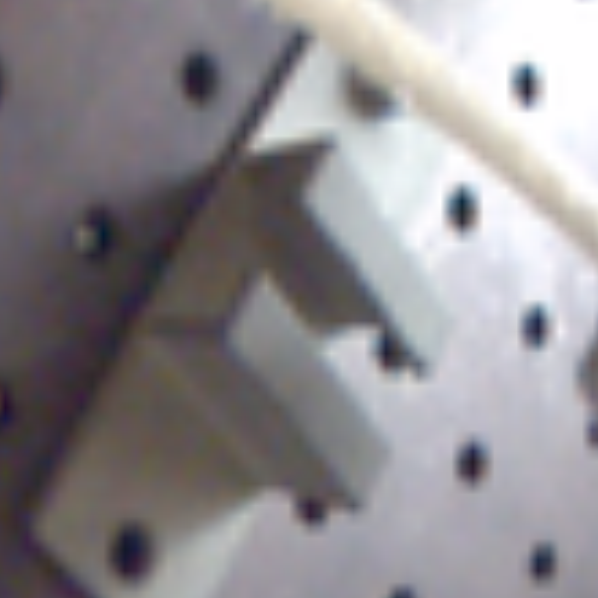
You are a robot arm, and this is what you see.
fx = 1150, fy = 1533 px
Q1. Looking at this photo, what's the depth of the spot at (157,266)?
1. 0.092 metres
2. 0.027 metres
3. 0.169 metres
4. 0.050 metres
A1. 3

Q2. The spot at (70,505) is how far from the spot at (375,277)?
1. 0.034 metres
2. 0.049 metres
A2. 2

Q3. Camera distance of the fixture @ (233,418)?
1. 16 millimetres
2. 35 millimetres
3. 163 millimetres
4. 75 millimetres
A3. 3

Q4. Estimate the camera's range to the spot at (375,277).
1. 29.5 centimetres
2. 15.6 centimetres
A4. 2

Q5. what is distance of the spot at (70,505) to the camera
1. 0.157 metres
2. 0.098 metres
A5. 1

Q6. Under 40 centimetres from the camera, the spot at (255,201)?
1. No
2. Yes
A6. 2

